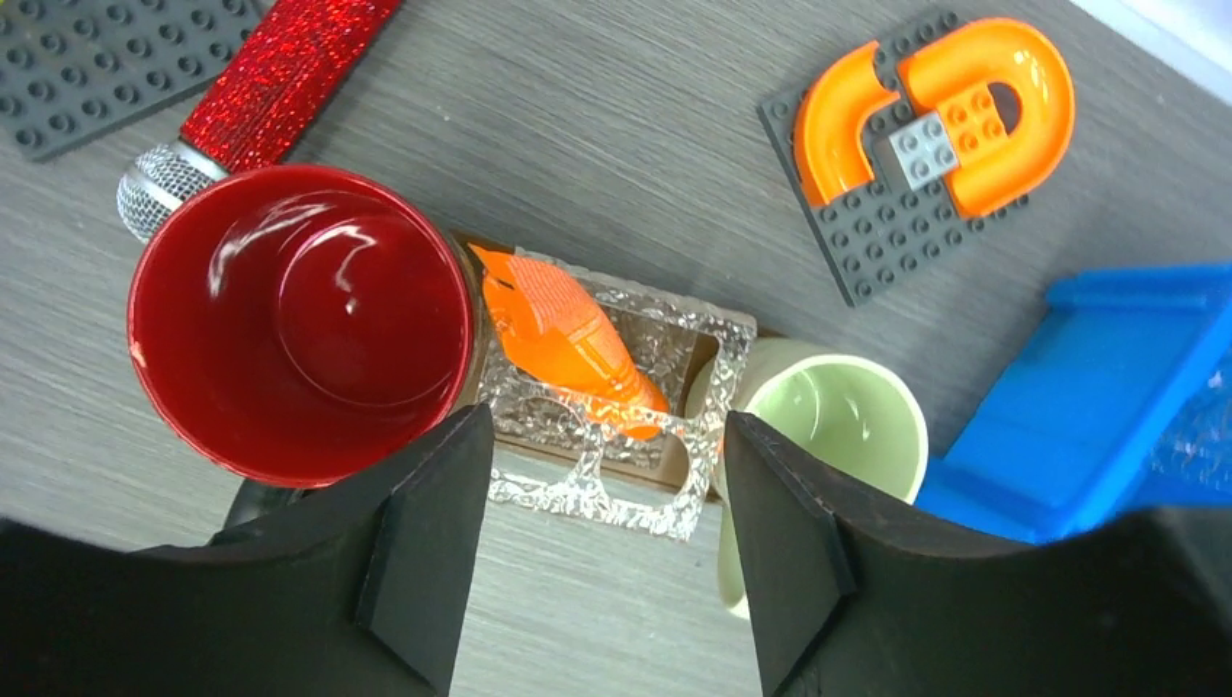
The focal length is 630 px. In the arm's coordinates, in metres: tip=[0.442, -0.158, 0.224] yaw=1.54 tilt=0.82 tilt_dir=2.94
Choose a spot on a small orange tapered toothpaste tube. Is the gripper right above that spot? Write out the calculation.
Small orange tapered toothpaste tube: pixel (558, 334)
Going straight down, the gripper lands at: (564, 383)
Gap right in the picture: about -0.004 m
Gap up in the picture: about 0.019 m
Picture right, in the arm's axes = (cos(yaw), sin(yaw)) = (cos(1.54), sin(1.54)) = (0.031, 1.000)
Picture up, in the arm's axes = (-sin(yaw), cos(yaw)) = (-1.000, 0.031)
Move = gap right * picture right + gap up * picture up = -0.004 * (0.031, 1.000) + 0.019 * (-1.000, 0.031) = (-0.019, -0.003) m
Goal = tip + move = (0.442, -0.158) + (-0.019, -0.003) = (0.423, -0.161) m
Distance to move = sqrt((-0.019)^2 + (-0.003)^2) = 0.019 m
Lined up (within 0.02 m)? 0.019 < 0.02, so yes
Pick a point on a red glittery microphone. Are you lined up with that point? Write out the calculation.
Red glittery microphone: pixel (301, 51)
Going straight down, the gripper lands at: (564, 383)
Gap right in the picture: about -0.112 m
Gap up in the picture: about 0.145 m
Picture right, in the arm's axes = (cos(yaw), sin(yaw)) = (cos(1.54), sin(1.54)) = (0.031, 1.000)
Picture up, in the arm's axes = (-sin(yaw), cos(yaw)) = (-1.000, 0.031)
Move = gap right * picture right + gap up * picture up = -0.112 * (0.031, 1.000) + 0.145 * (-1.000, 0.031) = (-0.148, -0.108) m
Goal = tip + move = (0.442, -0.158) + (-0.148, -0.108) = (0.294, -0.266) m
Distance to move = sqrt((-0.148)^2 + (-0.108)^2) = 0.183 m
Lined up (within 0.02 m)? 0.183 >= 0.02, so no
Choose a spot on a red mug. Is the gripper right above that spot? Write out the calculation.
Red mug: pixel (301, 298)
Going straight down, the gripper lands at: (564, 383)
Gap right in the picture: about -0.115 m
Gap up in the picture: about 0.032 m
Picture right, in the arm's axes = (cos(yaw), sin(yaw)) = (cos(1.54), sin(1.54)) = (0.031, 1.000)
Picture up, in the arm's axes = (-sin(yaw), cos(yaw)) = (-1.000, 0.031)
Move = gap right * picture right + gap up * picture up = -0.115 * (0.031, 1.000) + 0.032 * (-1.000, 0.031) = (-0.036, -0.114) m
Goal = tip + move = (0.442, -0.158) + (-0.036, -0.114) = (0.406, -0.272) m
Distance to move = sqrt((-0.036)^2 + (-0.114)^2) = 0.120 m
Lined up (within 0.02 m)? 0.120 >= 0.02, so no
